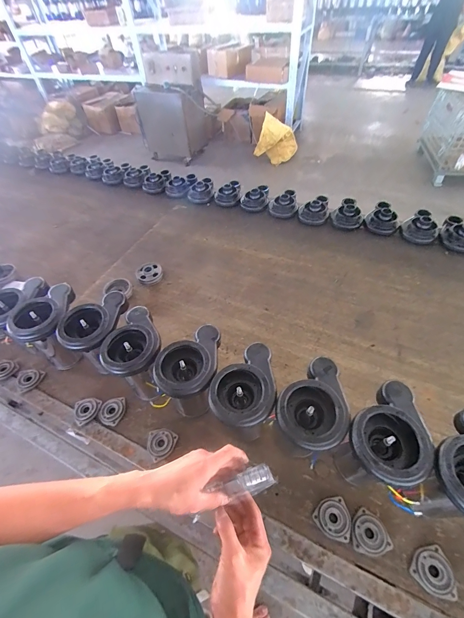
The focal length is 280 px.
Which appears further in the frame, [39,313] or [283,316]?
[283,316]

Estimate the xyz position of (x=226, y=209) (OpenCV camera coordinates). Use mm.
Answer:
(-23, -447, 1275)

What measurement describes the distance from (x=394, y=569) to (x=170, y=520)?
0.41 metres

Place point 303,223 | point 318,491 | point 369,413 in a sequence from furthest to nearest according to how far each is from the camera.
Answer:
point 303,223, point 318,491, point 369,413

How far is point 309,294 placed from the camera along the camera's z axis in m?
0.92

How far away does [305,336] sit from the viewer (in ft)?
2.68

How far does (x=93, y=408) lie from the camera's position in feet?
2.30

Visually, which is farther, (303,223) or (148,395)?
(303,223)

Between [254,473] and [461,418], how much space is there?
364mm

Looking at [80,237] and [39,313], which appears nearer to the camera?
[39,313]

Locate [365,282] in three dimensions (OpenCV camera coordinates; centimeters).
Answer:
(44.3, -8.7, 94.5)

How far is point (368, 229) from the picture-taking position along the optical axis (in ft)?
3.65

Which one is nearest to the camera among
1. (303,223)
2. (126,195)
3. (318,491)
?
(318,491)

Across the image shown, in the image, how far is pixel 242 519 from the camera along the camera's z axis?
45.3 centimetres

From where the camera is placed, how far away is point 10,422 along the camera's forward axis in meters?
0.70

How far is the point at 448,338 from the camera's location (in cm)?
78.2

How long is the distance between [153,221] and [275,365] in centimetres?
84.5

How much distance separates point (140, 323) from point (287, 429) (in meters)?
0.39

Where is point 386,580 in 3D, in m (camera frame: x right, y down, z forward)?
(0.266, 0.468, 0.488)

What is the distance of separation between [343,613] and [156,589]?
0.32m

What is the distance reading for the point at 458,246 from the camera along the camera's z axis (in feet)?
3.27

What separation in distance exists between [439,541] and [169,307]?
82.2cm

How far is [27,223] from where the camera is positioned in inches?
49.55
